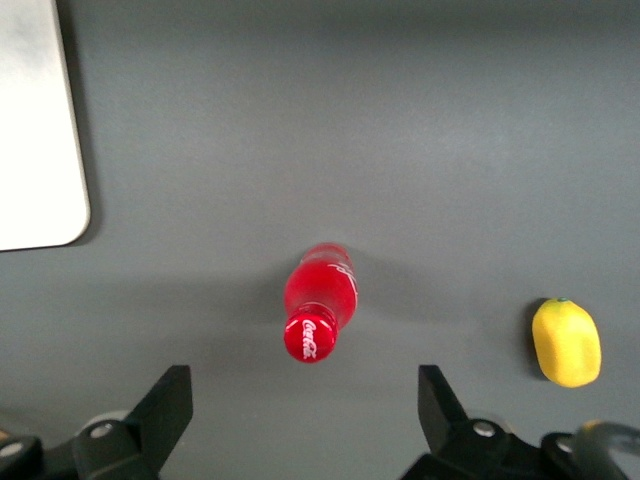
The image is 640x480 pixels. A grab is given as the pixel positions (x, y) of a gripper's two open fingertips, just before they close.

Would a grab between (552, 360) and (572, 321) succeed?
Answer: No

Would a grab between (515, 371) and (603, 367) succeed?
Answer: Yes

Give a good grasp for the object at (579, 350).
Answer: [[517, 350], [598, 328]]

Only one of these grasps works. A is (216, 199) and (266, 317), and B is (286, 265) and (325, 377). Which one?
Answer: B

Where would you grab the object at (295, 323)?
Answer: [[273, 299], [358, 319]]

